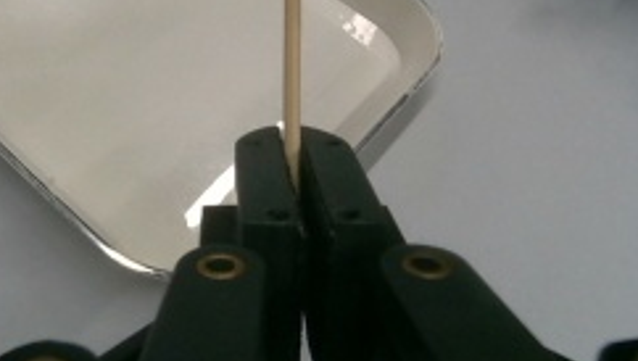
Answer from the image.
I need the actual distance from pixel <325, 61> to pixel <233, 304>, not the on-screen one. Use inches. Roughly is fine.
About 6 inches.
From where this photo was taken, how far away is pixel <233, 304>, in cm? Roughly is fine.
It's about 6 centimetres away.
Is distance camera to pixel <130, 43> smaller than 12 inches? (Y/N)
Y
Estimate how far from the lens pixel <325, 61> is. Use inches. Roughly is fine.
The camera is 8 inches from pixel <325, 61>.
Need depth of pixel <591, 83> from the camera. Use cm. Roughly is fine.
Estimated at 25 centimetres.
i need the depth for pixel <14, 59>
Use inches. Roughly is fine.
Estimated at 7 inches.
